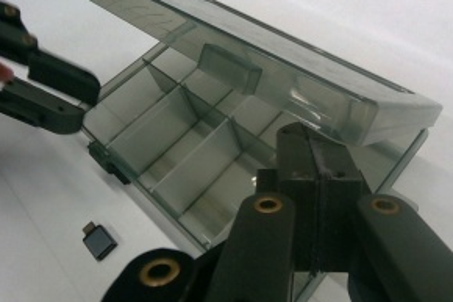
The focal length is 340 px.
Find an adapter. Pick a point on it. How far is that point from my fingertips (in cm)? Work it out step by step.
Where the fingertips would meet: pixel (301, 154), depth ≈ 11.2 cm
Adapter: pixel (100, 243), depth ≈ 21.4 cm
Forward = object depth − fingertip depth = 21.4 − 11.2 = 10.2 cm
Right of the fingertips ≈ -11.9 cm
Down from the fingertips ≈ 6.3 cm
Total distance = √(forward² + right² + down²) = √(10.2² + (-11.9)² + 6.3²) = 16.9 cm
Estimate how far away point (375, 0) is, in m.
0.315
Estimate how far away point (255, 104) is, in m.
0.223
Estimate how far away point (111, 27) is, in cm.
35.3
